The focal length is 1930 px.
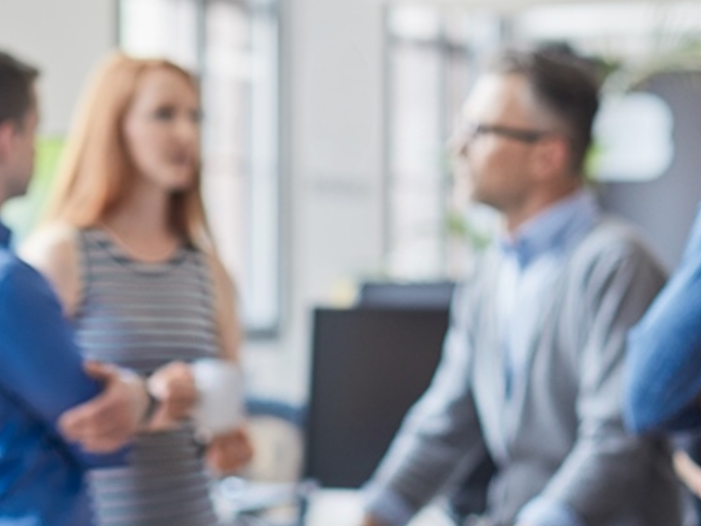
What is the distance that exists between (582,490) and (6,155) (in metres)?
1.12

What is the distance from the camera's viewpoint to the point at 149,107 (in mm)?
3192

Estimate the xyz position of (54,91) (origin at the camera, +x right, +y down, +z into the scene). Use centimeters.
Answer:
(-108, -63, 700)

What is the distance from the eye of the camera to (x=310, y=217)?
9.51 m

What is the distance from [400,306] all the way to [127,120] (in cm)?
139

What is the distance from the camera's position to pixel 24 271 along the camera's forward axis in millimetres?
2799

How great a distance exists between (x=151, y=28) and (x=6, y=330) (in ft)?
18.2

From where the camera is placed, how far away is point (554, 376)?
136 inches

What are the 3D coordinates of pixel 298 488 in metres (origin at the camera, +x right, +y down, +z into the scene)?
(-0.13, 0.58, 4.97)

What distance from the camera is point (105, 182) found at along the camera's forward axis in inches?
125

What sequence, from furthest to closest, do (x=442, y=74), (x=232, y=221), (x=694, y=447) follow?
(x=442, y=74) > (x=232, y=221) > (x=694, y=447)

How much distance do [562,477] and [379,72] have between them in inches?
269

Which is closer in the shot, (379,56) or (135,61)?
(135,61)

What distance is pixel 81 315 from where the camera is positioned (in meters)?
3.10

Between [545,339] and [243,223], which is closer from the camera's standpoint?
[545,339]

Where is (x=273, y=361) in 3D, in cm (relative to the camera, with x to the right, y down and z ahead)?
(-37, 47, 910)

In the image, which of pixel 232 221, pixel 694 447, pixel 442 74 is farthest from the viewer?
pixel 442 74

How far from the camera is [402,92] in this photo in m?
10.9

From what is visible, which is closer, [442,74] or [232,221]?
[232,221]

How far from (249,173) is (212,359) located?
607 cm

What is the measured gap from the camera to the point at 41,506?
9.32 feet

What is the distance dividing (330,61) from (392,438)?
215 inches

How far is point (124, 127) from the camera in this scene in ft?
10.5
